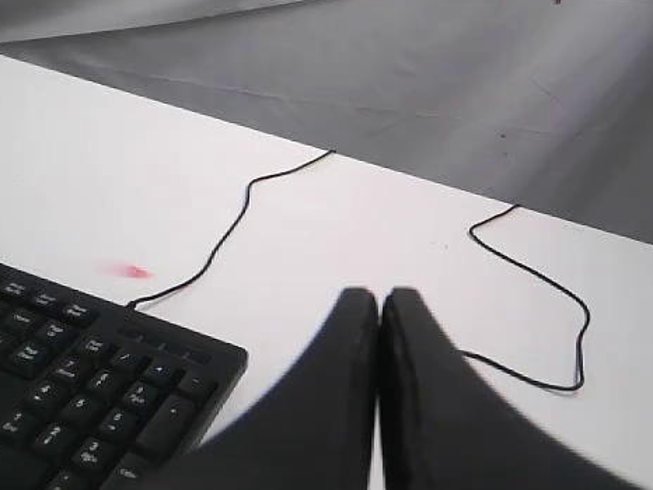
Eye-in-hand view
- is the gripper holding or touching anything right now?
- it doesn't look like it's holding anything.
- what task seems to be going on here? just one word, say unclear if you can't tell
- unclear
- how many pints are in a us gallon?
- there are 8 us pints in a us gallon.
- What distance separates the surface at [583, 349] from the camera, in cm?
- roughly 50.1 centimeters
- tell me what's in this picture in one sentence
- a black keyboard and some black cables sit on a white table with a grey sheet behind it, and dark gripper fingers are in front.
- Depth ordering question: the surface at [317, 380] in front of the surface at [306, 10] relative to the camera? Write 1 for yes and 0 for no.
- 1
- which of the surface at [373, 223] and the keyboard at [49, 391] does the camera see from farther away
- the surface at [373, 223]
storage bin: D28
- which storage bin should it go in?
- bin D28
